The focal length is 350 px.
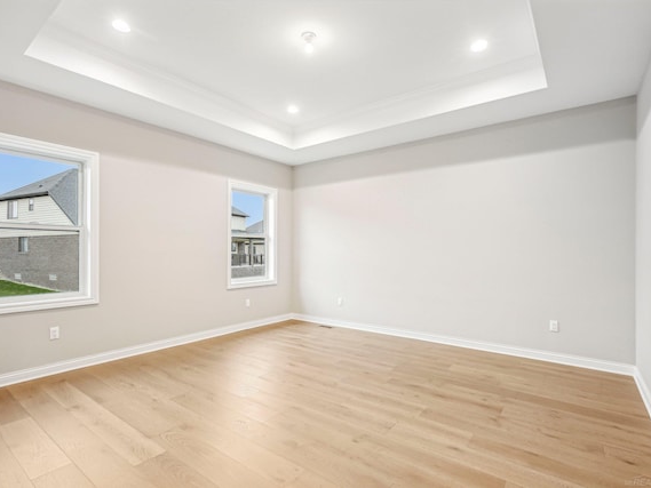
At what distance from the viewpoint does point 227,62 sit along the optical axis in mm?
3263

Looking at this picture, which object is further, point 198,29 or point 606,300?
point 606,300

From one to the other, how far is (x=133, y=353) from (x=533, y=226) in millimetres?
4649

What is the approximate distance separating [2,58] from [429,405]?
14.0 ft

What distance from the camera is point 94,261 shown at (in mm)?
3569

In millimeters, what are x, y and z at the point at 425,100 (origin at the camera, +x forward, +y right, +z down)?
(3891, 1109, -1611)

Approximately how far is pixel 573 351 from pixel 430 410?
81.2 inches

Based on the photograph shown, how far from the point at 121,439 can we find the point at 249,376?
124cm

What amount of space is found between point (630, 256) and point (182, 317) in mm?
4896

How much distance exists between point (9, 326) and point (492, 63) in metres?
5.00

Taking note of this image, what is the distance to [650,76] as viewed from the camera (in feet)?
8.83

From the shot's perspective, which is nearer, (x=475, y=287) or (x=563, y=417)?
(x=563, y=417)

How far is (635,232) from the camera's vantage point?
3.30m

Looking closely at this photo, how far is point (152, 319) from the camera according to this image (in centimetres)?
406

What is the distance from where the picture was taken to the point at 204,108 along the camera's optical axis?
153 inches

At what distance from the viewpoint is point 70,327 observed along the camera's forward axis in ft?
11.2

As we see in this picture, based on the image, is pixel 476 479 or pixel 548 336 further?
pixel 548 336

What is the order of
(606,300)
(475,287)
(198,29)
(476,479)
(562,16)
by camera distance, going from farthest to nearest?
(475,287) → (606,300) → (198,29) → (562,16) → (476,479)

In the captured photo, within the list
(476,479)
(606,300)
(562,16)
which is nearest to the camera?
(476,479)

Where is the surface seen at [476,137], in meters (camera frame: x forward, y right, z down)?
(4.22, 1.83, -1.29)

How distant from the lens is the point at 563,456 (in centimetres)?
200

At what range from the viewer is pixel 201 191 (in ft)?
15.2

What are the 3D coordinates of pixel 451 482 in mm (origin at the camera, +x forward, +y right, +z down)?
(1771, 638, 1215)
